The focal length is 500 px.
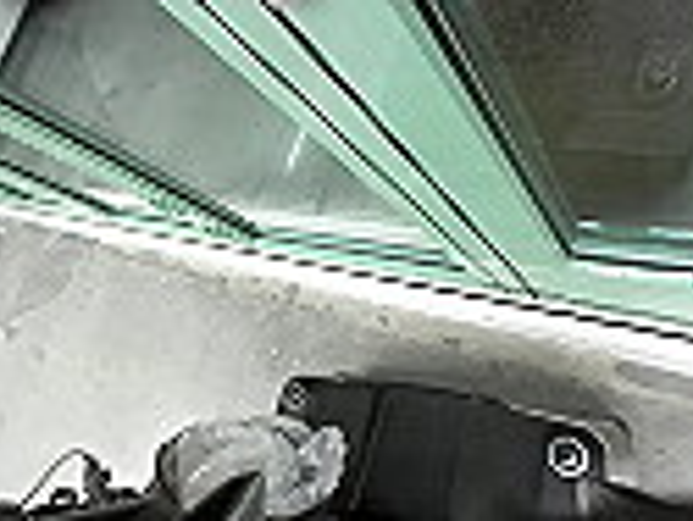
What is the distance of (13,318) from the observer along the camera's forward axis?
7.807 feet

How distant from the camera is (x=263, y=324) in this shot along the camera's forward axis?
4.889ft

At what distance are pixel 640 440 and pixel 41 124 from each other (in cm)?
131.2

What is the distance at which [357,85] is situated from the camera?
18.61 inches

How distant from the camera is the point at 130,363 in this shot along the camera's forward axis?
1780mm

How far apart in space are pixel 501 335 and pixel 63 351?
1.767 metres

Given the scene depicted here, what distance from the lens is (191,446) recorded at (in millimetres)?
748

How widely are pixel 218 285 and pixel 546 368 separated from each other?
1.066 metres

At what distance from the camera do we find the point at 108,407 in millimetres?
1758

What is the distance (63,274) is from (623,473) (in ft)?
7.468

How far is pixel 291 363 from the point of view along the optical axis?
4.528ft

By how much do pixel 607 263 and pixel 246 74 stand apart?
0.635m

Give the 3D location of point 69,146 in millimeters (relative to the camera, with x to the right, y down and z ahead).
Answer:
(-602, -248, 1095)

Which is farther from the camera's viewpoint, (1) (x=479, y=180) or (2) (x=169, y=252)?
(2) (x=169, y=252)

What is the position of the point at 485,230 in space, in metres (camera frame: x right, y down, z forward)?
(0.217, -0.048, 0.781)

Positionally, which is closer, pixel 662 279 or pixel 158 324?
pixel 662 279

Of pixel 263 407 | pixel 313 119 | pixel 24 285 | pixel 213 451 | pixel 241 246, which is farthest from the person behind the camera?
pixel 24 285

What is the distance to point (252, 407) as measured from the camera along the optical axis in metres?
1.390

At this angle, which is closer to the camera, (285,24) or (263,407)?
(285,24)

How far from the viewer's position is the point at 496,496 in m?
0.788

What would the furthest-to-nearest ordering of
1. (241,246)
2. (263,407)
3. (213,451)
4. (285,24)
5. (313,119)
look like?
(241,246) → (263,407) → (213,451) → (313,119) → (285,24)

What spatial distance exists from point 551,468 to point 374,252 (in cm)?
71.5

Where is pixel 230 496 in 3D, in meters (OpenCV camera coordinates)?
(-0.029, 0.059, 0.126)
